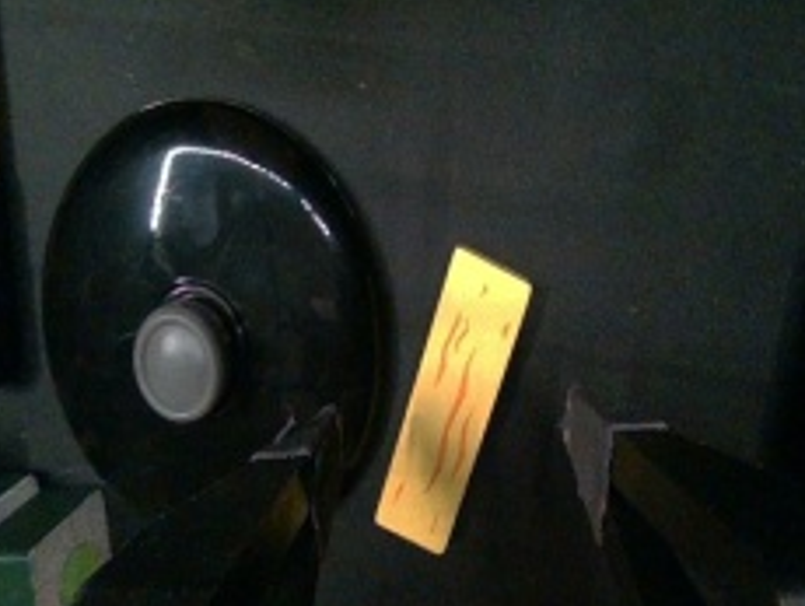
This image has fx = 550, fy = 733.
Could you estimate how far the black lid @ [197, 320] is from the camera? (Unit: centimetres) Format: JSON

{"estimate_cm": 15.5}

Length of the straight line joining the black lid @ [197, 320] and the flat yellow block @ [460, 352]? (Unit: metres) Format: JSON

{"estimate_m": 0.078}

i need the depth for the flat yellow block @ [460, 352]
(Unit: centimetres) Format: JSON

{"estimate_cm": 17.5}

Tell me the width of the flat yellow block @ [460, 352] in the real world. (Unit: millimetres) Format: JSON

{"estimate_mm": 25}

